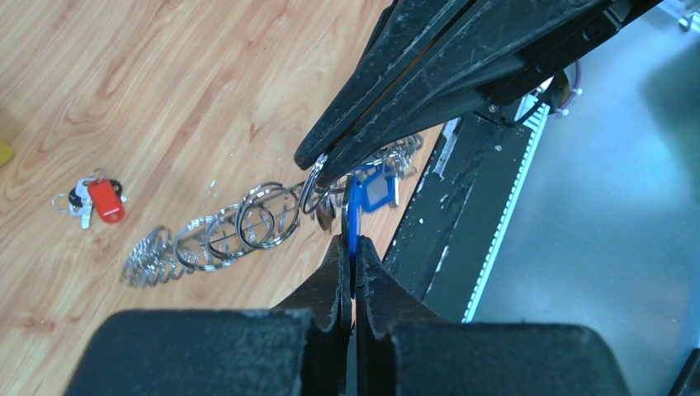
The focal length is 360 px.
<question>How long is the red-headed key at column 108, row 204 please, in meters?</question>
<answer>About 0.048 m.</answer>
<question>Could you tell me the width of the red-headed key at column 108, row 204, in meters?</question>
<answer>About 0.025 m.</answer>
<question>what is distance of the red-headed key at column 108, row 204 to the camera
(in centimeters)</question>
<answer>About 36.1 cm.</answer>
